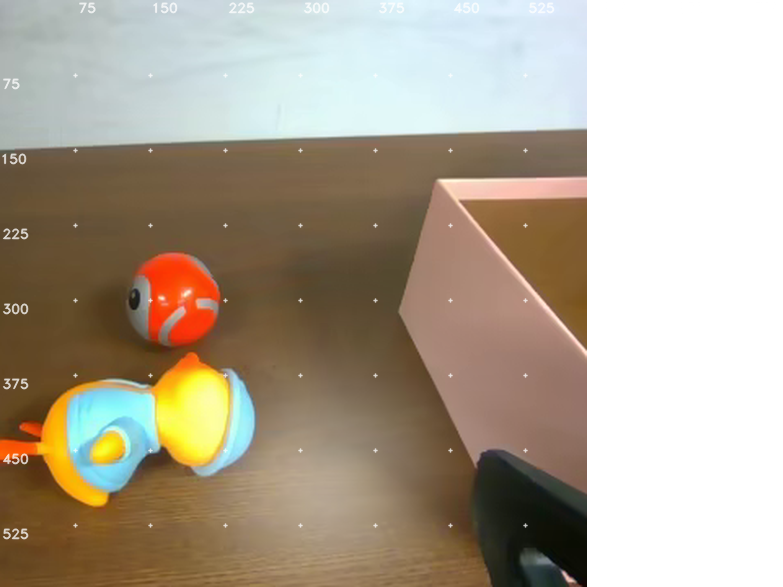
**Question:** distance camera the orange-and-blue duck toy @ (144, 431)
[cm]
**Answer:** 24.2 cm

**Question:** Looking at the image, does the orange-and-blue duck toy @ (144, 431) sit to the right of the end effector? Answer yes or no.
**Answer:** No

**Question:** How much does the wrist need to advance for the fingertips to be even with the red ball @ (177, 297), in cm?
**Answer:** 20.7 cm

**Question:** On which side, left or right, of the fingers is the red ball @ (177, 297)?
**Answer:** Left

